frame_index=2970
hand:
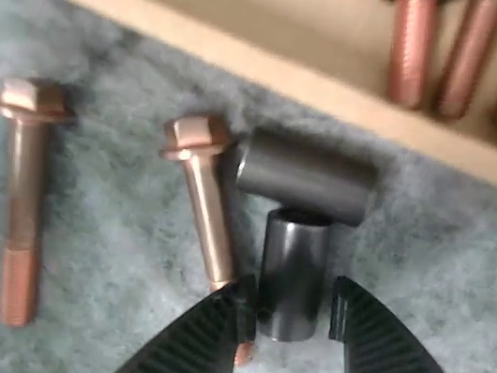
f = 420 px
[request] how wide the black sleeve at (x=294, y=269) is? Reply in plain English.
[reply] The physical width of the black sleeve at (x=294, y=269) comes out to 0.7 inches.
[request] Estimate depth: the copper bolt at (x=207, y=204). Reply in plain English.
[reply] From the lens, the copper bolt at (x=207, y=204) is about 4.4 inches away.
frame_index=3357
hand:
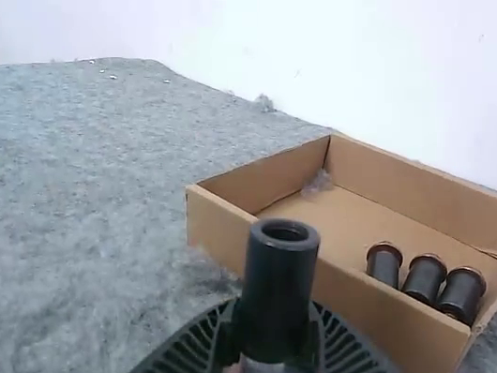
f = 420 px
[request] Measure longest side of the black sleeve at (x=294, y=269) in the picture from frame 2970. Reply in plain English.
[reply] The maximum extent of the black sleeve at (x=294, y=269) in the picture from frame 2970 is roughly 1.4 inches.
